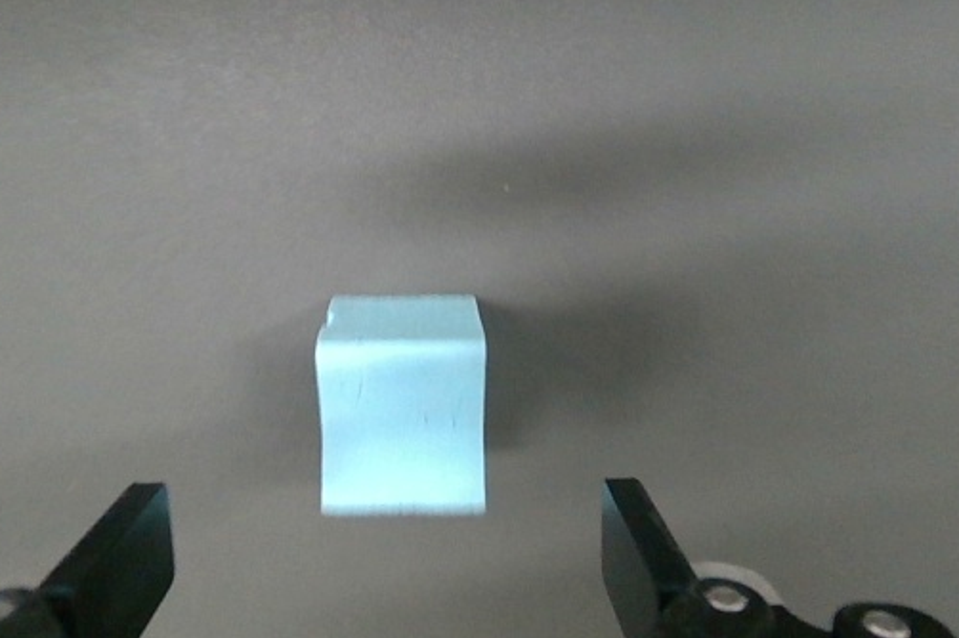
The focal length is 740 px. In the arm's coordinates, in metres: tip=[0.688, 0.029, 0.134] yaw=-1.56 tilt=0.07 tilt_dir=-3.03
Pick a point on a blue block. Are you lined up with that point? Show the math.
Blue block: at (398, 360)
Spot straight below the gripper: (402, 398)
Gap right in the picture: about -0.002 m
Gap up in the picture: about 0.014 m
Picture right, in the arm's axes = (cos(yaw), sin(yaw)) = (cos(-1.56), sin(-1.56)) = (0.011, -1.000)
Picture up, in the arm's axes = (-sin(yaw), cos(yaw)) = (1.000, 0.011)
Move = gap right * picture right + gap up * picture up = -0.002 * (0.011, -1.000) + 0.014 * (1.000, 0.011) = (0.014, 0.002) m
Goal = tip + move = (0.688, 0.029) + (0.014, 0.002) = (0.702, 0.031) m
Distance to move = sqrt(0.014^2 + 0.002^2) = 0.014 m
Lined up (within 0.02 m)? 0.014 < 0.02, so yes
